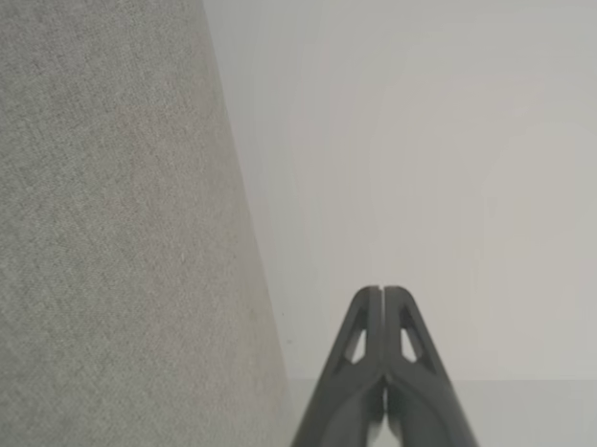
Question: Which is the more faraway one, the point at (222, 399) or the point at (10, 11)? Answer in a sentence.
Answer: It's the point at (222, 399).

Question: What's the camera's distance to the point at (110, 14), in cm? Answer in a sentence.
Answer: It's roughly 24.4 cm from the lens.

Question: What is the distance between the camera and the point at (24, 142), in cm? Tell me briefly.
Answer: Close to 19.4 cm.

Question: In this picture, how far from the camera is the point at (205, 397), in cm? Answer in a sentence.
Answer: The depth is 32.5 cm.

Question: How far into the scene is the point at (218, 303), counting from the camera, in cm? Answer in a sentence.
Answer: The depth is 34.5 cm.

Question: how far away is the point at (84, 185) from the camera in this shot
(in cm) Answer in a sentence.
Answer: The camera is 22.4 cm from the point at (84, 185).

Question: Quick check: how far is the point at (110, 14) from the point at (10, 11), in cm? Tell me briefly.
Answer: Straight line: 6.3 cm.

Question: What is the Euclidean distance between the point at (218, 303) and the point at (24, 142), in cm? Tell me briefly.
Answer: Just about 18.0 cm.

